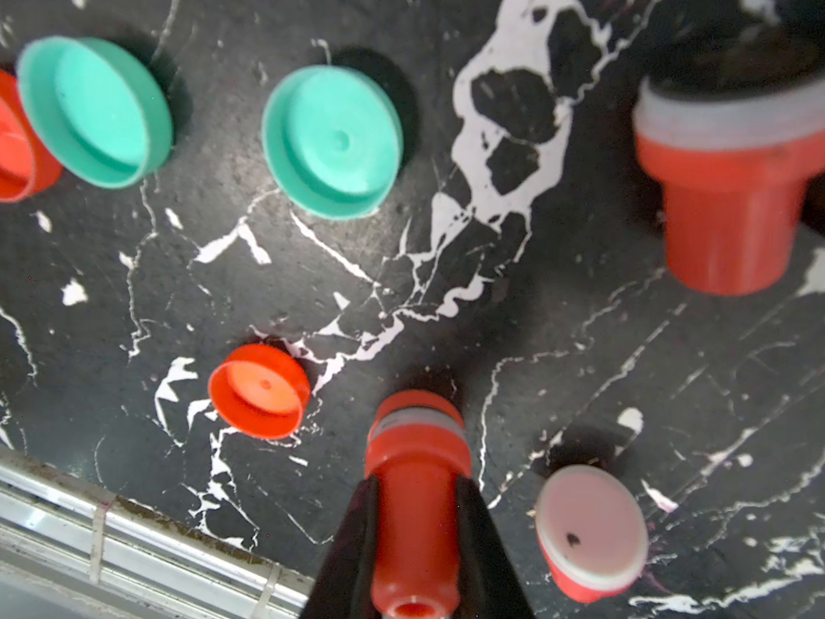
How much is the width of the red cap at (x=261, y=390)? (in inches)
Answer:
~1.0 in
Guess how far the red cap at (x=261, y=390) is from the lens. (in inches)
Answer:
~4.6 in
